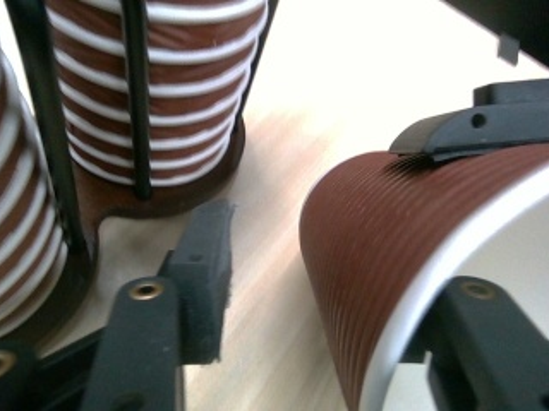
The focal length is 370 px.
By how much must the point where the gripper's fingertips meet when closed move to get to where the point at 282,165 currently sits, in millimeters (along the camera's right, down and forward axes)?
(0, -30, 105)

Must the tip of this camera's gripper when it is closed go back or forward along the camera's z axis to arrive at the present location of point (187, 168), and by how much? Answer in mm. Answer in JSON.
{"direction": "forward", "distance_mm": 55}

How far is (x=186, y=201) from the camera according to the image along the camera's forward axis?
0.176m

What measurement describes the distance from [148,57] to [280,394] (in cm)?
13.9

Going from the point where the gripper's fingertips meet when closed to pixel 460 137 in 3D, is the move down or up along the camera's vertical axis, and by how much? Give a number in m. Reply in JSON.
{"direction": "up", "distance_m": 0.020}

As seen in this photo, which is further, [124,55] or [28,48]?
[124,55]

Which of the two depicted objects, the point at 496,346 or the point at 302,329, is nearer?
the point at 496,346

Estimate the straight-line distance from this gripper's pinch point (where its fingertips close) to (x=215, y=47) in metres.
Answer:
0.062

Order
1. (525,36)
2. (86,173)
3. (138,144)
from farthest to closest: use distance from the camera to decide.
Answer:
1. (525,36)
2. (86,173)
3. (138,144)

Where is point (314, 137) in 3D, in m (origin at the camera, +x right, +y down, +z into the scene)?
(0.025, -0.043, 0.237)

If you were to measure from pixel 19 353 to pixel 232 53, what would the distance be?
0.107 m

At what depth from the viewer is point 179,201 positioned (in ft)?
0.573

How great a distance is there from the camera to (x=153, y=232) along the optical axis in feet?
0.570

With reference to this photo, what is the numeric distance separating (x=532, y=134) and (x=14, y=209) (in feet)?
0.401

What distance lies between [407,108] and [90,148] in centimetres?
22.1

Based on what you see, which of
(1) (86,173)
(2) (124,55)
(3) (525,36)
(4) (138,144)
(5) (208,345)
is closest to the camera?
(5) (208,345)

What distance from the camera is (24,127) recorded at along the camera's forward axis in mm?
96

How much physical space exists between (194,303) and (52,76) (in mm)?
59

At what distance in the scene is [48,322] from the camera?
0.133 metres

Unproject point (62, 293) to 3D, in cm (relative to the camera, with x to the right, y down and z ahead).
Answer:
(-8.2, 3.4, 13.9)

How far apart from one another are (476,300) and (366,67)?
0.256m

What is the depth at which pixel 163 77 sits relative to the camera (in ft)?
0.388

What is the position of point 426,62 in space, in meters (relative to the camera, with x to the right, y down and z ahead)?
(0.126, -0.120, 0.316)

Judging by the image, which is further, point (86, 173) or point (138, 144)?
point (86, 173)

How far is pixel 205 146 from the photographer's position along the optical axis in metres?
0.162

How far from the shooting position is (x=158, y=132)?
0.462 feet

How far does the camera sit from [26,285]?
0.387ft
